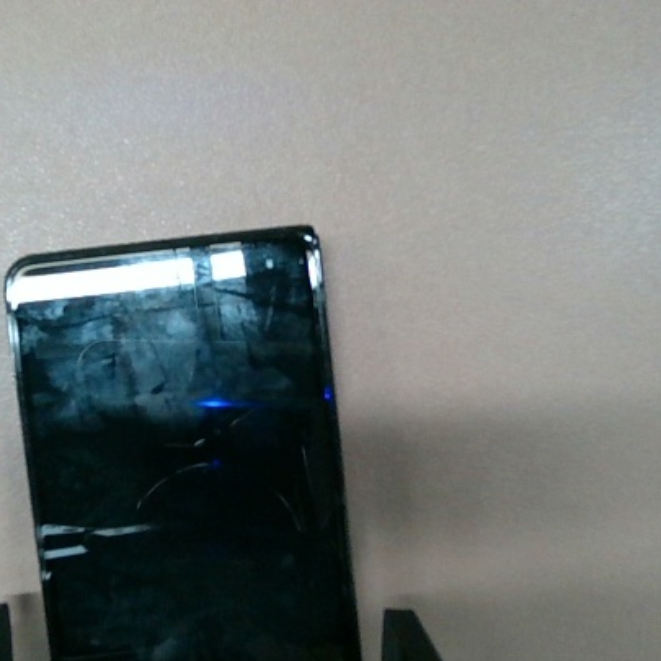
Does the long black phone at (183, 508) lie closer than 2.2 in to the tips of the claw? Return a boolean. True
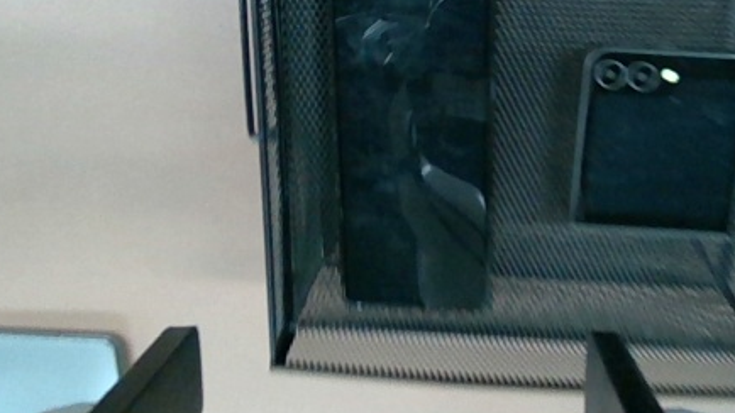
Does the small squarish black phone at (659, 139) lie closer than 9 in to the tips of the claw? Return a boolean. True
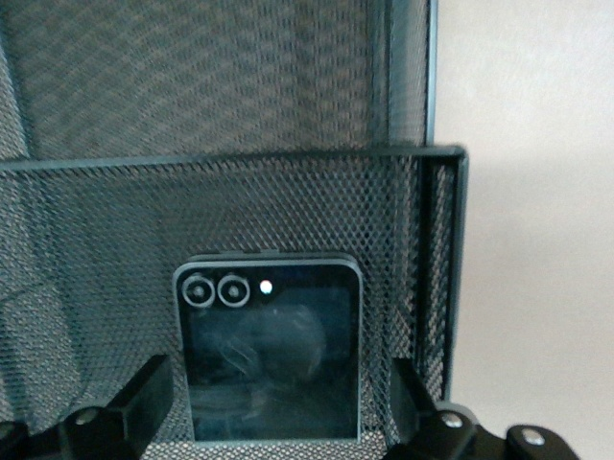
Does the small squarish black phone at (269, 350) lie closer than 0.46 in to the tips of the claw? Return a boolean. False
